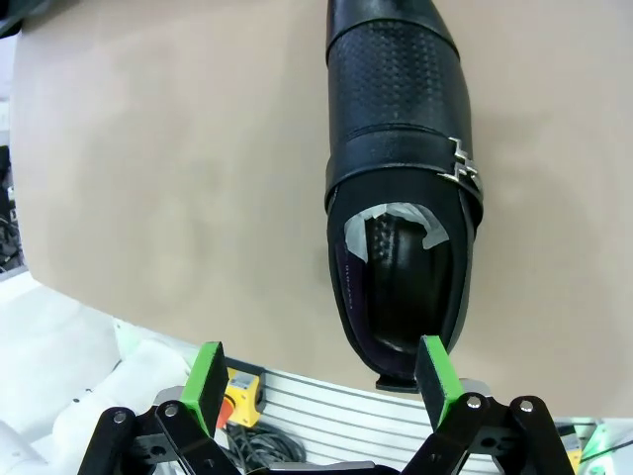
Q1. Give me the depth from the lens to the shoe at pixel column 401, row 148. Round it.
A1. 16 cm from the camera.

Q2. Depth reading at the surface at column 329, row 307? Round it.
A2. Close to 29 cm.

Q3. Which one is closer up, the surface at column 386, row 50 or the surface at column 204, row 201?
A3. The surface at column 386, row 50, by the look of it.

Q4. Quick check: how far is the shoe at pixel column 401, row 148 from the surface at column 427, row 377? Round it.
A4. Just about 10 cm.

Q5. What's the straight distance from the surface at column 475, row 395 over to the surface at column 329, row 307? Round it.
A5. Roughly 20 cm.

